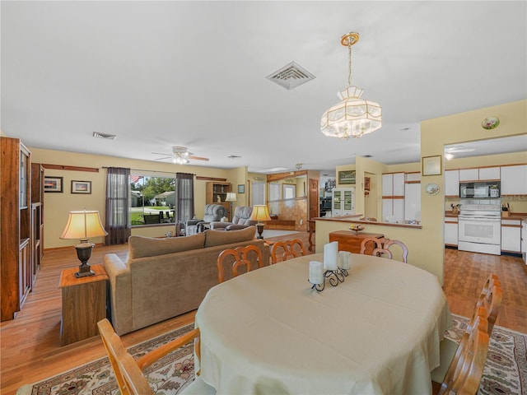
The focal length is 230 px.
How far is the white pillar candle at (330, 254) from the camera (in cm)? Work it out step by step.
Edges: (332, 242), (331, 270)
Actual size ≈ 20.3 cm
Size in pixels = √((332 − 331)² + (270 − 242)²) = 28 px
Depth = focal length × actual size / size in pixels = 230 × 20.3 / 28 = 166.8 cm
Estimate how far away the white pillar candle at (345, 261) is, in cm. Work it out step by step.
Edges: (344, 251), (344, 269)
Actual size ≈ 14.3 cm
Size in pixels = 269 − 251 = 18 px
Depth = focal length × actual size / size in pixels = 230 × 14.3 / 18 = 182.7 cm
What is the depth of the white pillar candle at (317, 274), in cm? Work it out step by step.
Edges: (316, 261), (316, 284)
Actual size ≈ 14.7 cm
Size in pixels = 284 − 261 = 23 px
Depth = focal length × actual size / size in pixels = 230 × 14.7 / 23 = 147.0 cm
